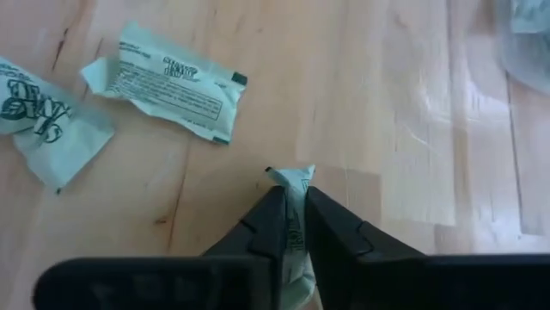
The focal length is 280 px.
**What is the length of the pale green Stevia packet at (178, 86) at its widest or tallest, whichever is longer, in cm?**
~4.8 centimetres.

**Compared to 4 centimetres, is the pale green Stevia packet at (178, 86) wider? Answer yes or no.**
No.

